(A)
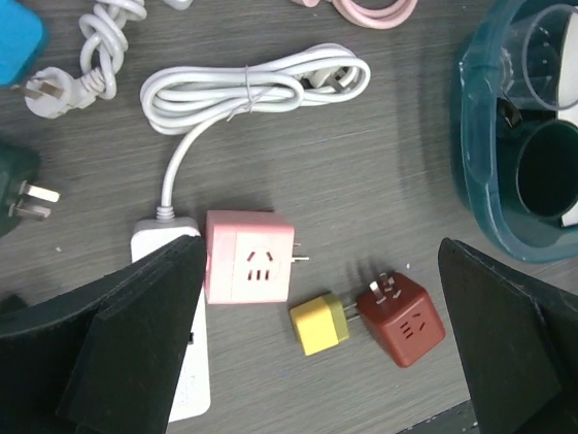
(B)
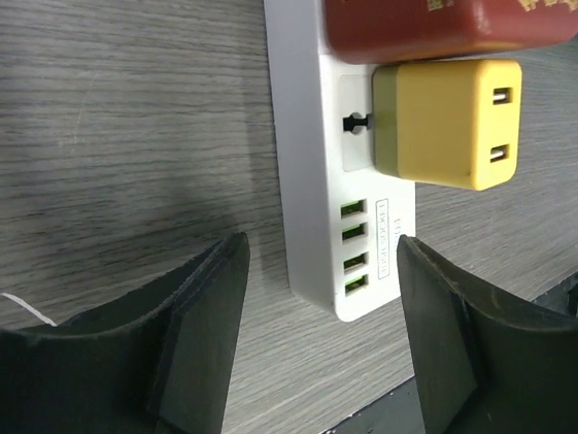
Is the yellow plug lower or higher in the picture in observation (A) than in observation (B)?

Lower.

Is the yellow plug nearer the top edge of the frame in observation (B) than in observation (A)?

Yes.

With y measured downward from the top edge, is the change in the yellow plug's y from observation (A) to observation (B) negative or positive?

Negative.

